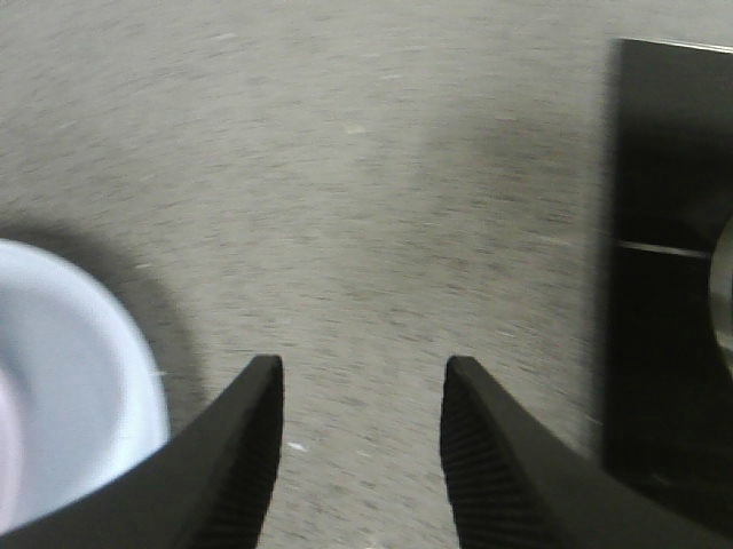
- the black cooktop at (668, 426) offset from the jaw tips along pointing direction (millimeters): 129
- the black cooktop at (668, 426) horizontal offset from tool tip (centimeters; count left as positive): -15
